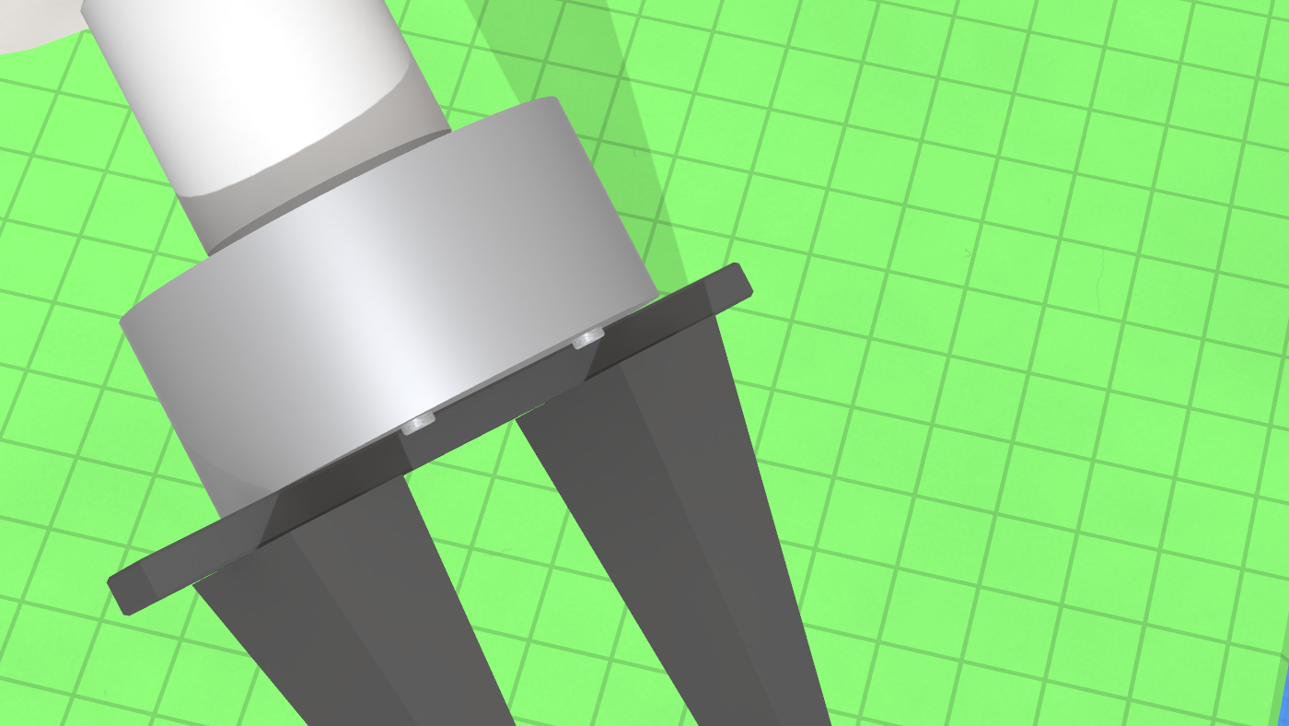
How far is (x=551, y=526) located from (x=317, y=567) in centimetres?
24.1

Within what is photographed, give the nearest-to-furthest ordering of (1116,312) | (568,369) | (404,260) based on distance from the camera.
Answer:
(404,260) < (568,369) < (1116,312)

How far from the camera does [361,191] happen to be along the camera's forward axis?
1.524 ft

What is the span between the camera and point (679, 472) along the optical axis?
50.5 cm

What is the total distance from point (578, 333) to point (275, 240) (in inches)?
1.76

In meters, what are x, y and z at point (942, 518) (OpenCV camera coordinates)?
(0.061, 0.032, 0.703)

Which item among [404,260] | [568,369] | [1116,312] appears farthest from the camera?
[1116,312]

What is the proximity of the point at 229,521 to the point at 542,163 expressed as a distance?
67 millimetres

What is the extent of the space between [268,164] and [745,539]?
9.2 centimetres

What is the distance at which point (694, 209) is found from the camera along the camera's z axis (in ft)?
2.429

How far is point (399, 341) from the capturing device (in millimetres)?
464

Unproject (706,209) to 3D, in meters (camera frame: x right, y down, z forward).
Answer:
(0.013, -0.033, 0.740)

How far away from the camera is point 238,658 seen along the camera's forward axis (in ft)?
2.261

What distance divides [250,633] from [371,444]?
0.032 meters

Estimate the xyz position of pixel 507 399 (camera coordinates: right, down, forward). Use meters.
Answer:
(-0.020, 0.005, 0.501)

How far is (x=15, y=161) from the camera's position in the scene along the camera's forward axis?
748 millimetres

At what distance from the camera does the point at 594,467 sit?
1.691 ft

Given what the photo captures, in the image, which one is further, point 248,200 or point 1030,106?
point 1030,106

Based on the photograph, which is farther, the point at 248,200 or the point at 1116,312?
the point at 1116,312

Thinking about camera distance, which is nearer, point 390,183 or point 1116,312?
point 390,183

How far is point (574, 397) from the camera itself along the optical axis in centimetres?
51.3

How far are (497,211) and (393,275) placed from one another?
0.70 inches

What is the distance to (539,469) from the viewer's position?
0.710 meters
